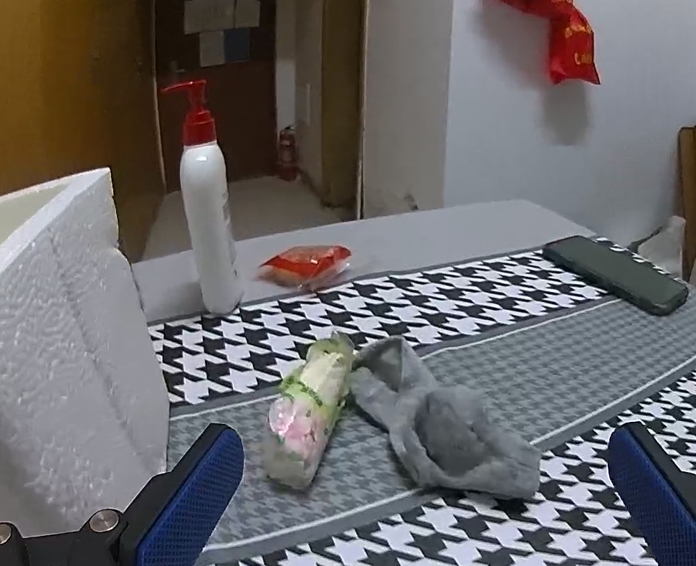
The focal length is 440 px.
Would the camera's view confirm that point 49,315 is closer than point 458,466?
Yes

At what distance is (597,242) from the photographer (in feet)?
1.635

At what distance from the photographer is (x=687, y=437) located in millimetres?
213

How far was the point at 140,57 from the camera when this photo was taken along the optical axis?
102.04 inches

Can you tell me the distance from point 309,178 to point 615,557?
3.439m

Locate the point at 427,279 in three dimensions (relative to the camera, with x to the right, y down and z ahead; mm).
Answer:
(78, -4, 428)

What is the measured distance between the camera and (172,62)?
3.188 metres

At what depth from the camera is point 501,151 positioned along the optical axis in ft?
4.701

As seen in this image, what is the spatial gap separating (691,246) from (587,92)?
1054mm

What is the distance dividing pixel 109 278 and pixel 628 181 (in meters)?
2.069

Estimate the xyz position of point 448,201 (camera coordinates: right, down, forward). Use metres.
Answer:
(0.339, -0.282, 1.468)

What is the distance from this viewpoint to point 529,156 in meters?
1.475

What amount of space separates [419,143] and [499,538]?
1.524 m

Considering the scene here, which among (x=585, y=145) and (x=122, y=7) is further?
(x=122, y=7)

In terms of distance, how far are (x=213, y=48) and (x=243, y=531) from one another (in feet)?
12.655

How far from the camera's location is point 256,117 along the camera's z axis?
3637 millimetres

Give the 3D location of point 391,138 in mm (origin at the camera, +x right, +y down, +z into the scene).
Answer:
(171, -610, 1795)

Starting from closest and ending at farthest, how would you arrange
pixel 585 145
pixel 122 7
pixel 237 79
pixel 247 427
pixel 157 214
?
pixel 247 427, pixel 585 145, pixel 122 7, pixel 157 214, pixel 237 79

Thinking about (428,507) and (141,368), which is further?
(141,368)

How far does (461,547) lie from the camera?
0.595ft

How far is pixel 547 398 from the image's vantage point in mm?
267

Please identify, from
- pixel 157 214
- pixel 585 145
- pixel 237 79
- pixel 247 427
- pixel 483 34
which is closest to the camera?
pixel 247 427

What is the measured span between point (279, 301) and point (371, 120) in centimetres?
175.4
